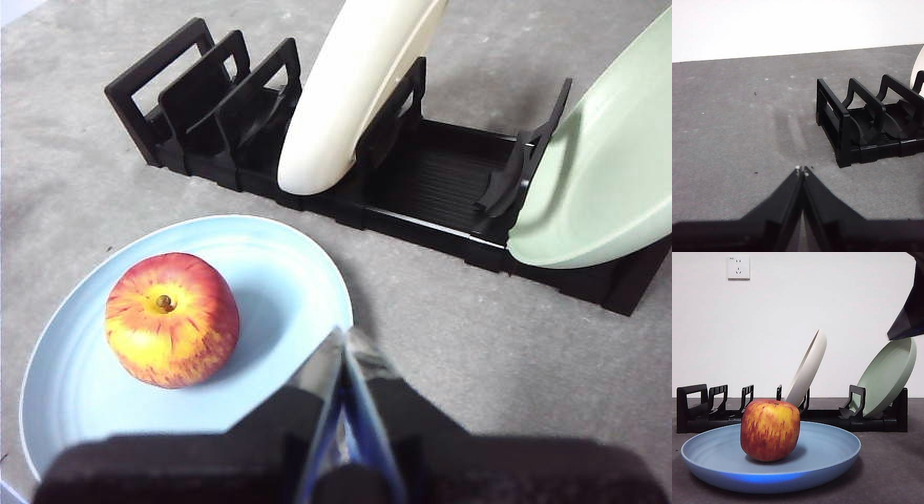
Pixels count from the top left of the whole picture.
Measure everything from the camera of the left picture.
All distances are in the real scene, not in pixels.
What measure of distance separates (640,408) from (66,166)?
483mm

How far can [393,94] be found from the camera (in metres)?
0.314

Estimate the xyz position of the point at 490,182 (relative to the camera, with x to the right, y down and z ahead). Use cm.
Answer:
(10.6, -5.0, 34.3)

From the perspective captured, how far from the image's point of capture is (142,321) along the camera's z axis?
0.241 meters

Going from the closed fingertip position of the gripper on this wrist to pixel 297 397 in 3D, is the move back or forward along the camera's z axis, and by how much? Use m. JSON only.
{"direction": "back", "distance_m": 0.032}

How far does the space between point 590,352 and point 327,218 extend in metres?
0.194

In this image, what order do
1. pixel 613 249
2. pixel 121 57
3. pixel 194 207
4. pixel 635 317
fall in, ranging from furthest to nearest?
pixel 121 57
pixel 194 207
pixel 635 317
pixel 613 249

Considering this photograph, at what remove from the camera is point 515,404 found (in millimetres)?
255

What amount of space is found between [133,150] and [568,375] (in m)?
0.403

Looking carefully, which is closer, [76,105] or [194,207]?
[194,207]

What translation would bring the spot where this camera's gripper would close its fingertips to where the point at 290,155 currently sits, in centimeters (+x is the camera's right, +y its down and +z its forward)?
(-2.9, -7.9, 12.4)

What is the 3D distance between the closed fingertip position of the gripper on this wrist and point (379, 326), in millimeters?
175

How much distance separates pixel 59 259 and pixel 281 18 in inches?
14.70

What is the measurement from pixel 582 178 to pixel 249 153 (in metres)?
0.248

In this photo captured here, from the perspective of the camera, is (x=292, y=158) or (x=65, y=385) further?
(x=65, y=385)

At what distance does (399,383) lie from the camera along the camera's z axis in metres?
0.099

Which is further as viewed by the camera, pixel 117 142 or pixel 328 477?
pixel 117 142

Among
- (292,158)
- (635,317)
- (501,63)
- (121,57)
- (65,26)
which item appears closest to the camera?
(292,158)

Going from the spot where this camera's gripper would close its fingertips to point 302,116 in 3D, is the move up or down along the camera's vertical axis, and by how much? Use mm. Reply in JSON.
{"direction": "up", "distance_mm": 94}

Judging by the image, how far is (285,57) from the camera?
1.258 feet

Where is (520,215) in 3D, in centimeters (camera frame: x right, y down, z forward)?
(11.3, -2.2, 30.5)

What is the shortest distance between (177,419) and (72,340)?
0.302 ft

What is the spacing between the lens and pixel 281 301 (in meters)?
0.312

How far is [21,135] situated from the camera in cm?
48.7

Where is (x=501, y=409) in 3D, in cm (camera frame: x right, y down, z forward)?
(8.5, 8.5, 25.5)

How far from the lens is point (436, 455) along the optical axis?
5.5cm

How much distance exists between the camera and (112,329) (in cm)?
24.0
